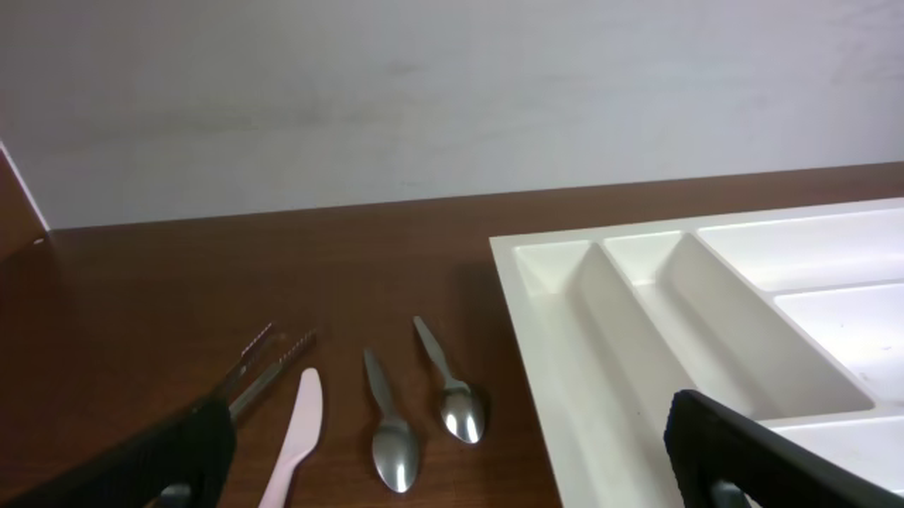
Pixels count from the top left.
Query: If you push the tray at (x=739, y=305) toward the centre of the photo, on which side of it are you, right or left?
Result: Right
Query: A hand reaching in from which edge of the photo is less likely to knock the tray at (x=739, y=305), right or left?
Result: Left
